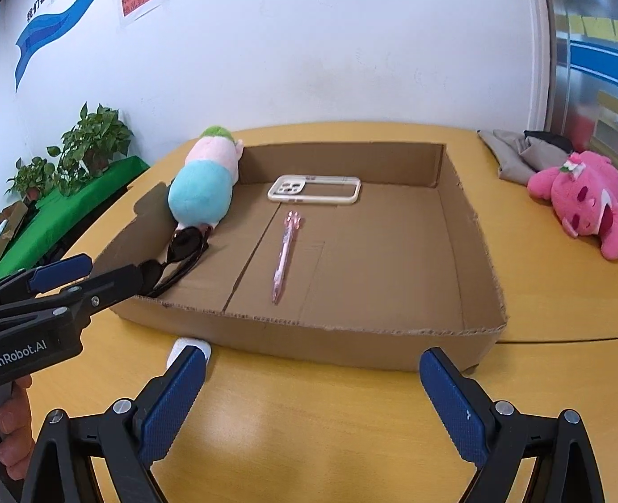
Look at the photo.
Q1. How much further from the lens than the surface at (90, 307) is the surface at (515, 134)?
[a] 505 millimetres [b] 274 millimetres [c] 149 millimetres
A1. a

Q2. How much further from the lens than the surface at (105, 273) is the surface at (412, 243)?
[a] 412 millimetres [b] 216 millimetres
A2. b

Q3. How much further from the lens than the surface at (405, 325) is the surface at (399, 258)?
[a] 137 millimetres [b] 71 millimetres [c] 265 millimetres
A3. b

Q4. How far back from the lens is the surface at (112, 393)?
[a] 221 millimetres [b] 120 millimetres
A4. a

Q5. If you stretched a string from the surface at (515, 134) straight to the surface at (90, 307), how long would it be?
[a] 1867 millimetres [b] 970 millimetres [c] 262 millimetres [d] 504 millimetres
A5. b

